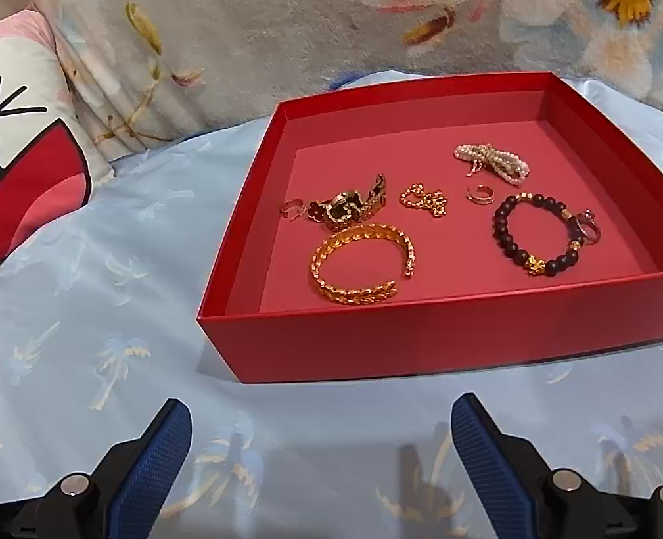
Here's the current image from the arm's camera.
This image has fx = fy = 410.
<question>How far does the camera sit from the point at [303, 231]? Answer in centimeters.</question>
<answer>The range from the camera to the point at [303, 231] is 26.2 cm.</answer>
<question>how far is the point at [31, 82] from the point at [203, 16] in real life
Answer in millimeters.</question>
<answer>The distance from the point at [203, 16] to the point at [31, 82] is 221 mm.</answer>
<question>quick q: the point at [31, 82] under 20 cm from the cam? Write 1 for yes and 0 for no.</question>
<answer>0</answer>
